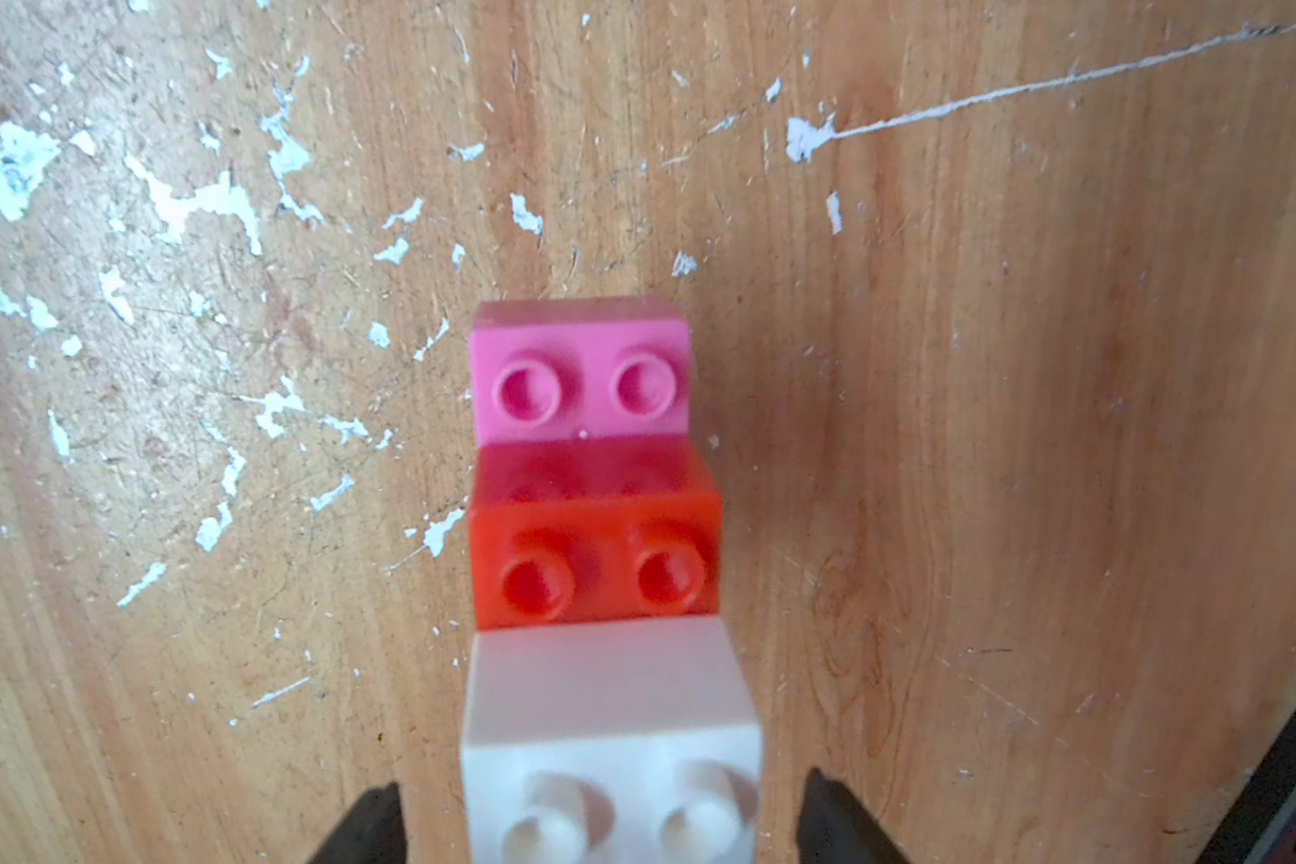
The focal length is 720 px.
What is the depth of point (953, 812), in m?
0.269
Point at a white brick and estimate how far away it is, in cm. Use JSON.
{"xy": [610, 792], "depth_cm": 7.6}
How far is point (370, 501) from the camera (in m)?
0.208
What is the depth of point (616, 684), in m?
0.082
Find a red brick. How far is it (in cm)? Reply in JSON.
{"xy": [600, 557], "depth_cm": 9.0}
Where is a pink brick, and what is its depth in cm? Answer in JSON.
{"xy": [584, 371], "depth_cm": 10.2}
